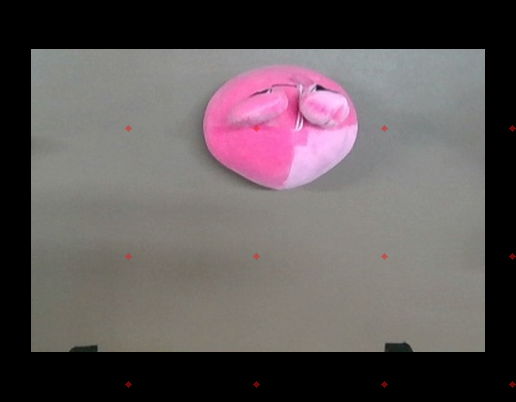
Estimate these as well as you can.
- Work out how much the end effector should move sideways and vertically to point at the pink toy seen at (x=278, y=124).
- Shift 0.02 m right and 0.07 m up.
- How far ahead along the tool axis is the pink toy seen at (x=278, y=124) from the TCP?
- Approximately 0.37 m.
